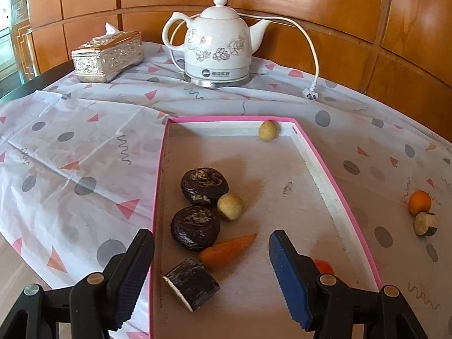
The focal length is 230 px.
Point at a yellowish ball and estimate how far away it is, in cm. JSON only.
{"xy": [230, 204], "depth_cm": 20.9}
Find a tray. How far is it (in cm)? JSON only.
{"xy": [242, 335], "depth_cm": 14.3}
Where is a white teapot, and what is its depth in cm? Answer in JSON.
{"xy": [219, 45], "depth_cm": 39.7}
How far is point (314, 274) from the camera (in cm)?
7.6
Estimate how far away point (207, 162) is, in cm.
28.2
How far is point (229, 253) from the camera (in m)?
0.181
